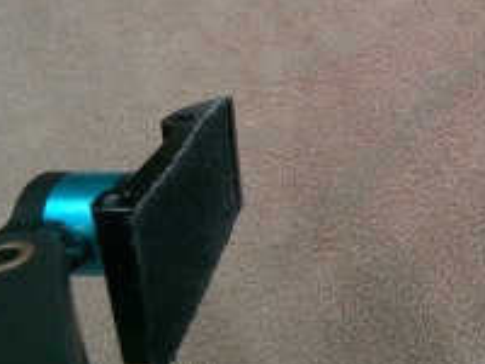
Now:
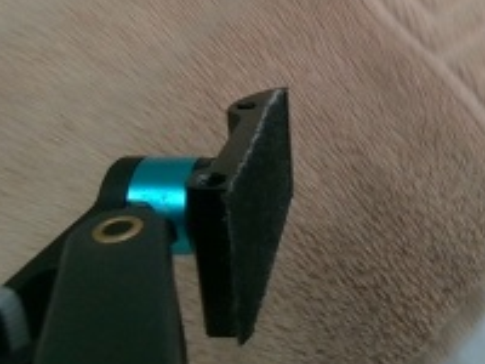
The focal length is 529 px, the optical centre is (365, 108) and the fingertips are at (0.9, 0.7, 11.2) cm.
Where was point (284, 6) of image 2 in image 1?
out of view
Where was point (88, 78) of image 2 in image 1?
[397, 90]
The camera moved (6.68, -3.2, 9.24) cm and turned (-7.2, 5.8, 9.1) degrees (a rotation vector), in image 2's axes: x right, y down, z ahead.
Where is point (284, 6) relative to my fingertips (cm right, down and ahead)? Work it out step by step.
Match in image 1: out of view, so can't triangulate
Depth ≈ 16.1 cm
Right of the camera = (x − centre x) × depth / focal length = (284 − 365) × 16.1 / 529 = -2.5 cm
Down from the camera = (y − centre y) × depth / focal length = (6 − 108) × 16.1 / 529 = -3.1 cm
From the fingertips = (right, down, depth) − fingertips = (-2.5, -3.1, 16.1) − (0.9, 0.7, 11.2) = (-3.4, -3.8, 4.9) cm
Between the fingers? no
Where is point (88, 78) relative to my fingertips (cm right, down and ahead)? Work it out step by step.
Match in image 1: (397, 90)
Lens distortion: small
Corrected for the turn = (397, 90) rotated by (7.2, -5.8, -9.1) degrees = (335, 22)
Disparity in x = 335 − 88 = 247 px
Pixels from centre = 335 − 365 = -30 px
Depth = (focal length × move right − pixels from centre × move ahead) / disparity = (529 × 6.68 − (-30) × 9.24) / 247 = (3533.72 − (-277.2)) / 247 = 3810.92 / 247 = 15.4 cm
Right of the camera = (x − centre x) × depth / focal length = (88 − 365) × 15.4 / 529 = -8.1 cm
Down from the camera = (y − centre y) × depth / focal length = (78 − 108) × 15.4 / 529 = -0.9 cm
From the fingertips = (right, down, depth) − fingertips = (-8.1, -0.9, 15.4) − (0.9, 0.7, 11.2) = (-9.0, -1.6, 4.2) cm
Between the fingers? no
